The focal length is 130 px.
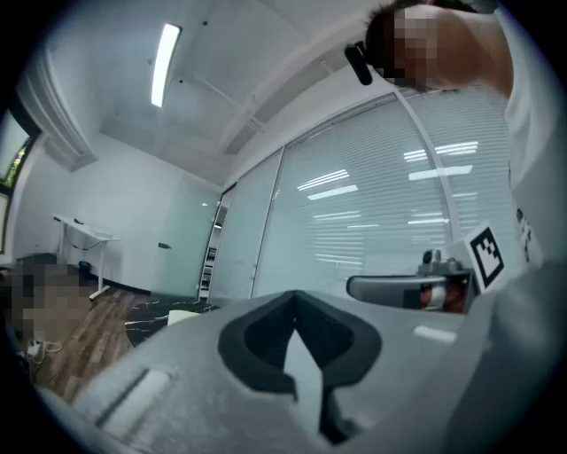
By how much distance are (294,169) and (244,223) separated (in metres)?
0.739

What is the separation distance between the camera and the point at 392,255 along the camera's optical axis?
0.439m

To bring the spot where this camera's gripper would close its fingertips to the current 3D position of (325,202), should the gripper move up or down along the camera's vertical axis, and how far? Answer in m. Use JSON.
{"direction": "up", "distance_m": 0.183}

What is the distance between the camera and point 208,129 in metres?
2.145

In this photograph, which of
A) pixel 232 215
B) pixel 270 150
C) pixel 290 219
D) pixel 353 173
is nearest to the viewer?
pixel 353 173

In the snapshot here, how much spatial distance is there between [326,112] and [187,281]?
3.114 metres

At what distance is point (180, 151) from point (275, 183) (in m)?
2.476

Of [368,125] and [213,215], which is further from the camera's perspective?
[213,215]

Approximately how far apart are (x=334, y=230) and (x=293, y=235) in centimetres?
26.7

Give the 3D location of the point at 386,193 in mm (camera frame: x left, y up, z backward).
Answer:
(-443, 144, -516)

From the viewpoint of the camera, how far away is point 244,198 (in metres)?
1.537

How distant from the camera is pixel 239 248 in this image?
4.153 ft

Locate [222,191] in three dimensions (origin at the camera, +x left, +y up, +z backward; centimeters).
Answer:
(133.9, 70.6, -253.2)

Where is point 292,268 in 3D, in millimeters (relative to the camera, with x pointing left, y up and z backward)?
(-26, -248, -755)

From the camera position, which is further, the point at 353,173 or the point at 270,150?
the point at 270,150

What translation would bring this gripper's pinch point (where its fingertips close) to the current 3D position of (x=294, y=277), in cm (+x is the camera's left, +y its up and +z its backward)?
(-2.7, -23.9, -61.9)

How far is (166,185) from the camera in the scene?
1844 mm

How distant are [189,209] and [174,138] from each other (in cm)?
153.6

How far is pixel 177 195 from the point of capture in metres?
1.974

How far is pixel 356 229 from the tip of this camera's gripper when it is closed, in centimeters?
55.9

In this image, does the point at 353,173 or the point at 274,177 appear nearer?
the point at 353,173

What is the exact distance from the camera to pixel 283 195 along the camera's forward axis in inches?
39.74

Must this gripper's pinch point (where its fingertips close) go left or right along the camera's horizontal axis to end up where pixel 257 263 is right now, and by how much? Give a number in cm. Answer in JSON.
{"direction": "left", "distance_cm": 24.4}

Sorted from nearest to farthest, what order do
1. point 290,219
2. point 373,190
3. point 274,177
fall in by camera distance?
point 373,190, point 290,219, point 274,177

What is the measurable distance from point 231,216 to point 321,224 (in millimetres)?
1331

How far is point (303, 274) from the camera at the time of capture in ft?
2.284

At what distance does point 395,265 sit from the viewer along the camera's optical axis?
421mm
